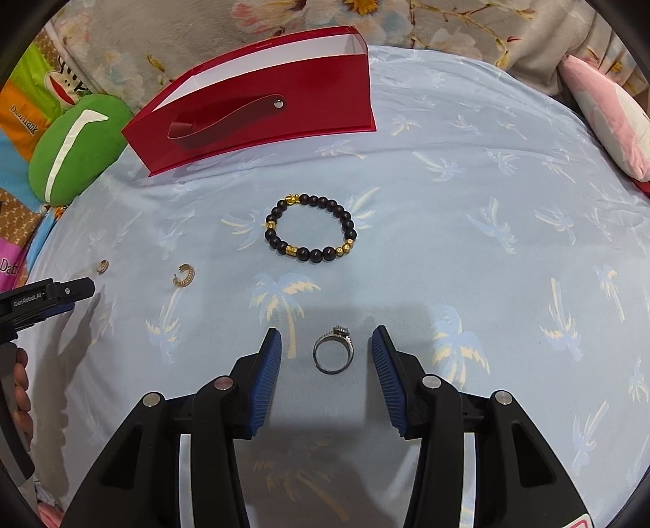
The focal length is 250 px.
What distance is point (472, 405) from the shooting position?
6.8 cm

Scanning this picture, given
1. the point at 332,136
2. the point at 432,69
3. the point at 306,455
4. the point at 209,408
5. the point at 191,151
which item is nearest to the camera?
the point at 209,408

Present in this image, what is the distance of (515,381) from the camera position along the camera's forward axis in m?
0.097

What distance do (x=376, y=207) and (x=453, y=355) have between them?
0.113 m

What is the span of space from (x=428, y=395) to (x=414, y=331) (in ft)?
0.182

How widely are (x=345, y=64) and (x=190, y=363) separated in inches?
10.71

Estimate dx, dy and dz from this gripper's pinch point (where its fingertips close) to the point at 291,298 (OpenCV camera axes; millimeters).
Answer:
(-21, -22, 16)

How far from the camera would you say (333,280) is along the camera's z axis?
0.147 meters

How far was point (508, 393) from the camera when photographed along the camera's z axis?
63mm

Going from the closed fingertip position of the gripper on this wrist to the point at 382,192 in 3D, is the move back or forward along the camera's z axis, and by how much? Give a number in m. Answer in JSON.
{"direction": "forward", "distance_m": 0.054}

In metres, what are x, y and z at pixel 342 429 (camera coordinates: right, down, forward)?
(0.008, 0.073, 0.102)

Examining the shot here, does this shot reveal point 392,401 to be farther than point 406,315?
No

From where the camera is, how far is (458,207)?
166 millimetres

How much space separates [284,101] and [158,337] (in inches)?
9.57

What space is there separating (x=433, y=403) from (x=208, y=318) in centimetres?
13.4

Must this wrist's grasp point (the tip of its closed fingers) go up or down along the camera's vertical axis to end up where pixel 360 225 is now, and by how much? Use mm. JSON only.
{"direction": "up", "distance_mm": 69}

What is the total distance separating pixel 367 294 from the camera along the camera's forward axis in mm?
140

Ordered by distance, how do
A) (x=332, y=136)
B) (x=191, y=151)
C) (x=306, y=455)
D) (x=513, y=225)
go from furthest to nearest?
(x=191, y=151) > (x=332, y=136) > (x=513, y=225) > (x=306, y=455)

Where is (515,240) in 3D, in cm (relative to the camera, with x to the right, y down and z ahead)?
(13.6, -2.3, 14.3)

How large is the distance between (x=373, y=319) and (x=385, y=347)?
0.103 ft

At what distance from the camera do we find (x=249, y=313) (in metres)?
0.143

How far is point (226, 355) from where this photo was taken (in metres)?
0.131

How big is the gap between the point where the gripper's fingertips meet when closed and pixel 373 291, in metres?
0.038

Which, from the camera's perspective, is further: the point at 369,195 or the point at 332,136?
the point at 332,136

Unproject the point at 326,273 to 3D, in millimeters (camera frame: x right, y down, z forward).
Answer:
(0, 0, 151)

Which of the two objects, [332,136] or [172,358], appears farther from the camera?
[332,136]

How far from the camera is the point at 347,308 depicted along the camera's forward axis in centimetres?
13.7
